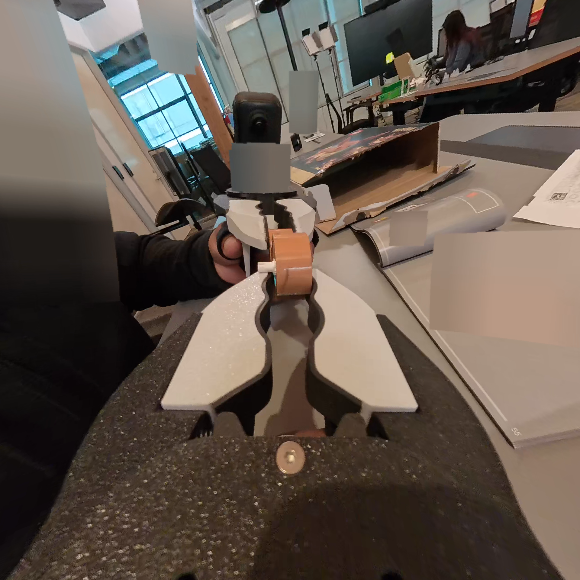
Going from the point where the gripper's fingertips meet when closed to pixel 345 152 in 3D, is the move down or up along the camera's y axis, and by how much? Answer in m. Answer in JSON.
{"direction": "up", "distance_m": 0.261}

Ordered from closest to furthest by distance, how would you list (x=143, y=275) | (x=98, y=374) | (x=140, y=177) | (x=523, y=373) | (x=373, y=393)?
(x=373, y=393) → (x=523, y=373) → (x=98, y=374) → (x=143, y=275) → (x=140, y=177)

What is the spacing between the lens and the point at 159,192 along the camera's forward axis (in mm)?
3582

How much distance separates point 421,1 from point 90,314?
23.104 ft

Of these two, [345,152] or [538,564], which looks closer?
[538,564]

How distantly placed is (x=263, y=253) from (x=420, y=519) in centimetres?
22.1

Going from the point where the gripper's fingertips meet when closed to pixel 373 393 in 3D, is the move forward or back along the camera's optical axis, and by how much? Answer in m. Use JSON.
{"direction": "back", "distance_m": 0.077}

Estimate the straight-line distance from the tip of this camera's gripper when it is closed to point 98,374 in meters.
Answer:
0.241

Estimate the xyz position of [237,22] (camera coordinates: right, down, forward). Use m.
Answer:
(-1.073, -5.440, 4.955)

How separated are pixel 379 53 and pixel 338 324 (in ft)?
21.794

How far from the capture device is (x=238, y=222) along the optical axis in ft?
0.564

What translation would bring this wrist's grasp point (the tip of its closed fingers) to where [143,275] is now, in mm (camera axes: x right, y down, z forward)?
(-220, -11, 222)

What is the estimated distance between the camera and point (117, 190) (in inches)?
109.49

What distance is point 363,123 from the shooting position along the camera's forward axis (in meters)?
3.915

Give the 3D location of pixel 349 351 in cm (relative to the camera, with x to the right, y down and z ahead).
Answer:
(1.9, 2.0, 7.9)

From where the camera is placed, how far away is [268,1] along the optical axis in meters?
2.418

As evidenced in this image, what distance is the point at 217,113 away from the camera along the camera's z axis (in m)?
2.501

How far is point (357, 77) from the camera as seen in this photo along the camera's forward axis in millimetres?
4836

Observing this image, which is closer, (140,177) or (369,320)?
(369,320)

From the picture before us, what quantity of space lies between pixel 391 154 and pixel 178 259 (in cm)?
52.3

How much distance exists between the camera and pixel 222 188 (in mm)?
2123

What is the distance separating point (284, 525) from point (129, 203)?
11.787 ft

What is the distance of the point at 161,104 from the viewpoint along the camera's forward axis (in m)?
4.758

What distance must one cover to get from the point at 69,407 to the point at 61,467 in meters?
0.044

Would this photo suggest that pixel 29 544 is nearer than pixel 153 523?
No

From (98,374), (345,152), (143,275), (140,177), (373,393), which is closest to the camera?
(373,393)

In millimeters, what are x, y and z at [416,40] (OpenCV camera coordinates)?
(2400, -4735, 4620)
